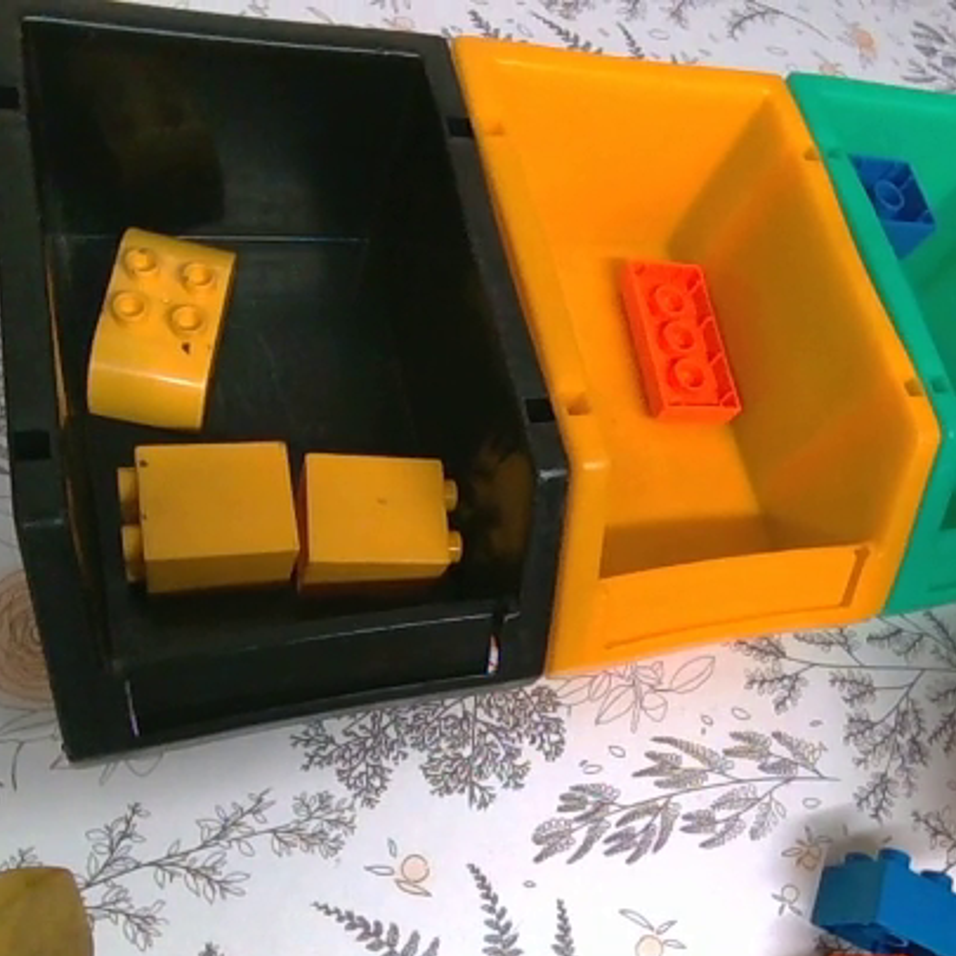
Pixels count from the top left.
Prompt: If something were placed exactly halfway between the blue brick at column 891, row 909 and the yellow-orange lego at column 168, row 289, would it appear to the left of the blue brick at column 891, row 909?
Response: yes

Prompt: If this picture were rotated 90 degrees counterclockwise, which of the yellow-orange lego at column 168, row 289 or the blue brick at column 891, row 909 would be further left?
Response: the yellow-orange lego

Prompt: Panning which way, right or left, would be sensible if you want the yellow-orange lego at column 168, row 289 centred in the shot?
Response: left

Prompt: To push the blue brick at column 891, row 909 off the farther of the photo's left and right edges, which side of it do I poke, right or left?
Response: right

